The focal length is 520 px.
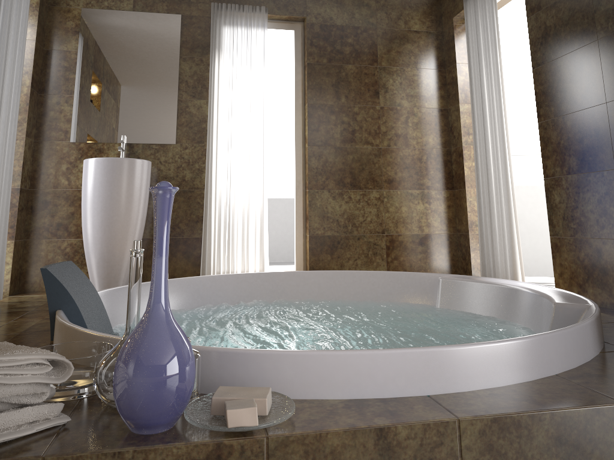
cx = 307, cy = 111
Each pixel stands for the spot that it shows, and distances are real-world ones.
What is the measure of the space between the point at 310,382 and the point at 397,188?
11.1ft

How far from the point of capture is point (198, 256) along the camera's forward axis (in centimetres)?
390

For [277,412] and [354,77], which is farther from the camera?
[354,77]

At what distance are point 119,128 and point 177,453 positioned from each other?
3.43 meters

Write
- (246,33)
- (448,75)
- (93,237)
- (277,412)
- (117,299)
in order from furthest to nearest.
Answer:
(448,75)
(246,33)
(93,237)
(117,299)
(277,412)

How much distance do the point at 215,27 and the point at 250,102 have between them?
0.68 meters

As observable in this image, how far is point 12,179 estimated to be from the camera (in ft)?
11.7

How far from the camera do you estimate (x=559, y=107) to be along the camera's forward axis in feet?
10.3

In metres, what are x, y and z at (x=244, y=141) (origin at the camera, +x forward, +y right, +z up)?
(4.11, -0.49, -0.24)

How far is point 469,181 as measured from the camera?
4.25m

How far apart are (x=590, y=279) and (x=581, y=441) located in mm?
2222

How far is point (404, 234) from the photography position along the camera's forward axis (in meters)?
4.25

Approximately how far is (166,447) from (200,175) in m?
3.28

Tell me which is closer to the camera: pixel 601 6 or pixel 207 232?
pixel 601 6

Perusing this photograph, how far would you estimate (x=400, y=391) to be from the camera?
101 cm

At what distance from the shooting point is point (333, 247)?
411 centimetres

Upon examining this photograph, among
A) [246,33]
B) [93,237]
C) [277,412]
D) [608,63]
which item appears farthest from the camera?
[246,33]

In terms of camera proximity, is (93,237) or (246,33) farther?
(246,33)

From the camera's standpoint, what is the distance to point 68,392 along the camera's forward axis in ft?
3.32

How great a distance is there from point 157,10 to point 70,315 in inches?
121

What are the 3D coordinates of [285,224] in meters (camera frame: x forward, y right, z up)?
(6.63, -0.28, -1.45)

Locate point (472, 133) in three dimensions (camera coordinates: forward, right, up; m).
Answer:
(4.05, 1.30, -0.18)

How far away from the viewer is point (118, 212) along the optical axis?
11.3 ft
